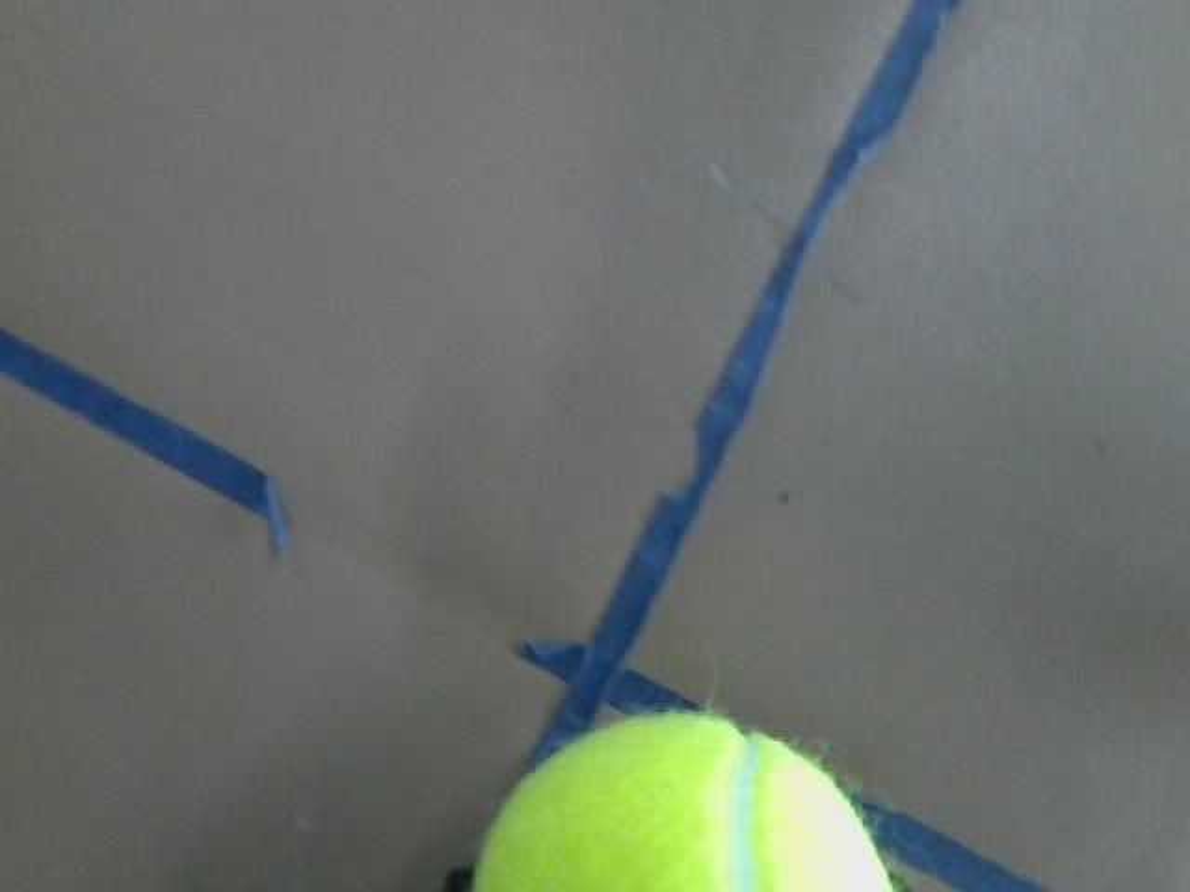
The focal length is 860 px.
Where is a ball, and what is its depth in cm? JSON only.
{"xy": [672, 800], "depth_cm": 14.8}
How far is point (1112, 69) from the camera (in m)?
0.204
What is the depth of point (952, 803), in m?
0.201
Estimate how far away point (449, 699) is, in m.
0.208
